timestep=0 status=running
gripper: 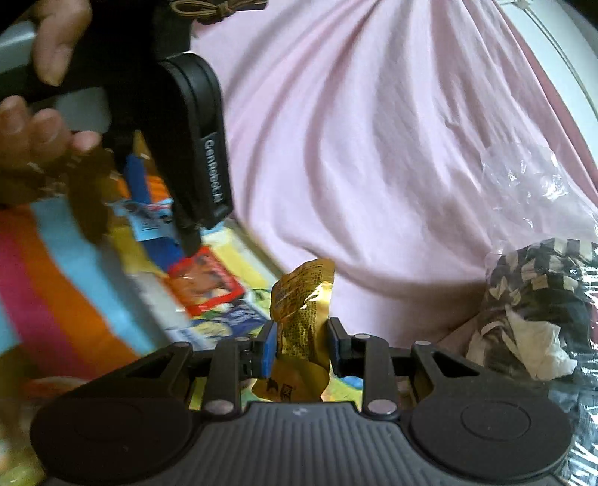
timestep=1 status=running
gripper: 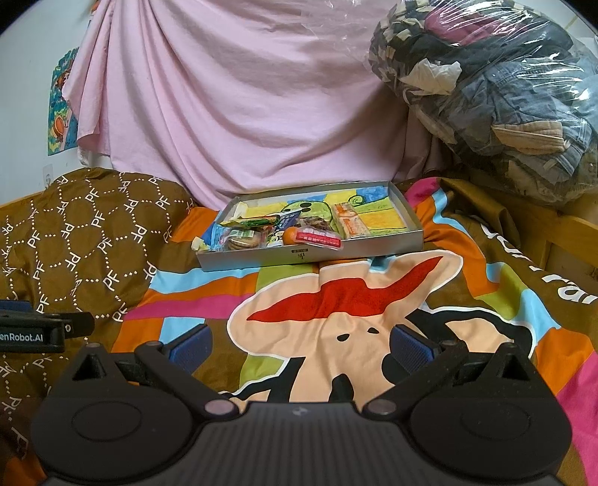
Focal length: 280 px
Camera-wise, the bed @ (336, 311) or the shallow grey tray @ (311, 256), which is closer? the bed
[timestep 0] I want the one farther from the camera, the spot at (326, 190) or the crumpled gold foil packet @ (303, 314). the spot at (326, 190)
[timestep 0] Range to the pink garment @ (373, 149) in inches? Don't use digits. seventeen inches
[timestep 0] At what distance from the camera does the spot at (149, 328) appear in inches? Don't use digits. eight inches
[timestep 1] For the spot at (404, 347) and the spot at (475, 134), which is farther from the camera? the spot at (475, 134)
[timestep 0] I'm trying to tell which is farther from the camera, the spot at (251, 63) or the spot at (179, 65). the spot at (251, 63)
